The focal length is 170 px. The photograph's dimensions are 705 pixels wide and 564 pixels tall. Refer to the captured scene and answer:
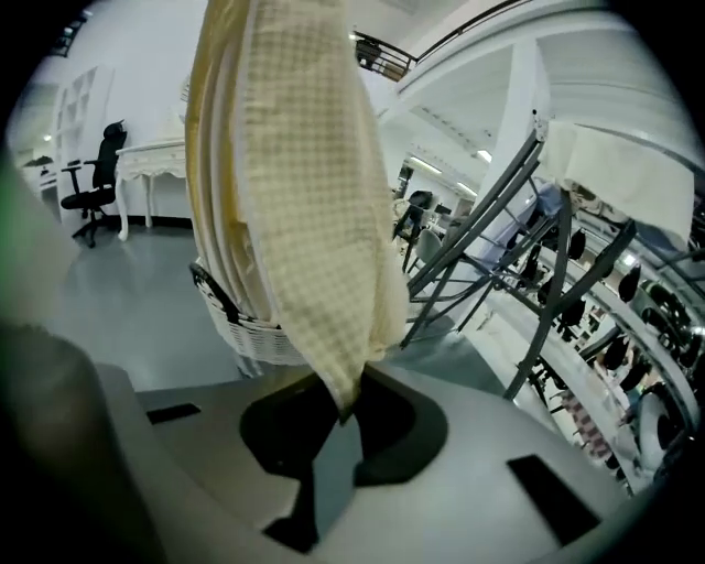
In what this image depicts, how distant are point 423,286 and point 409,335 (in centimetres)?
18.7

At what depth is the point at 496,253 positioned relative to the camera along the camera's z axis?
502 mm

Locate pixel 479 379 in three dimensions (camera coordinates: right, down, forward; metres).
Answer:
(0.677, 0.539, 0.684)

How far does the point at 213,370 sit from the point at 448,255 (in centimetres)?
81.4

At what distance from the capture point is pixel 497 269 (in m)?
0.566

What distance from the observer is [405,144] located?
3419 millimetres

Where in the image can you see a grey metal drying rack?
(518,255)

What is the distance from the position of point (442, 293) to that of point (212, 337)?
135.3 cm

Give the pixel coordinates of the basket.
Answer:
(253, 326)

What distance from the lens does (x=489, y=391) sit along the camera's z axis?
0.616 m

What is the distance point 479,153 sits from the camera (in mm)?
2255

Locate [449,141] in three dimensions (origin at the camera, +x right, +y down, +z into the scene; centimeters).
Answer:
(209.7, -298.6, 269.3)

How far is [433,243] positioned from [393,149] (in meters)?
3.669

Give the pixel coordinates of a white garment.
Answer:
(628, 165)

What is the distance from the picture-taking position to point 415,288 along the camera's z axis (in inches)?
20.21

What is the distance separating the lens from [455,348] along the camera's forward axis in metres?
0.855

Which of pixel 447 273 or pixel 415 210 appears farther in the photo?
pixel 415 210

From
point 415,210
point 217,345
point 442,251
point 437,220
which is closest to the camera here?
point 442,251

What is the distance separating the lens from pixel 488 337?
1.255 meters

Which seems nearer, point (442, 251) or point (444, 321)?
point (442, 251)

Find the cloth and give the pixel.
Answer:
[297, 198]
